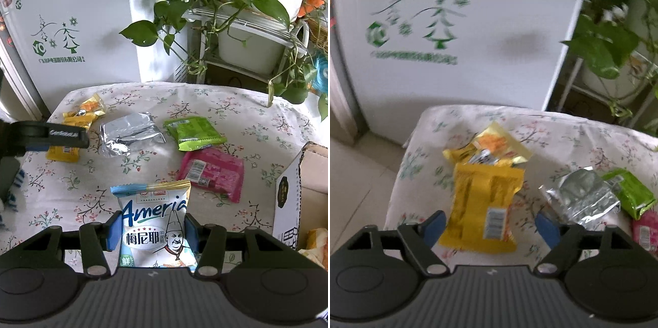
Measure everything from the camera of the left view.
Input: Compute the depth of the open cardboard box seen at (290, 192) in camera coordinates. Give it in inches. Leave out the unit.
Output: 7.2
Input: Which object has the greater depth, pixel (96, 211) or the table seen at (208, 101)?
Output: table seen at (208, 101)
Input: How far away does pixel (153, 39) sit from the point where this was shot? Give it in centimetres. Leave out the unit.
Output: 23.5
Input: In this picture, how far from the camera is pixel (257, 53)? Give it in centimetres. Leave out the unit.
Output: 43.7
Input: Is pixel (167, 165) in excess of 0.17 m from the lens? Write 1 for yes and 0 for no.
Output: 1
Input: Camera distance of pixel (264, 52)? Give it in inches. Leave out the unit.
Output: 16.6
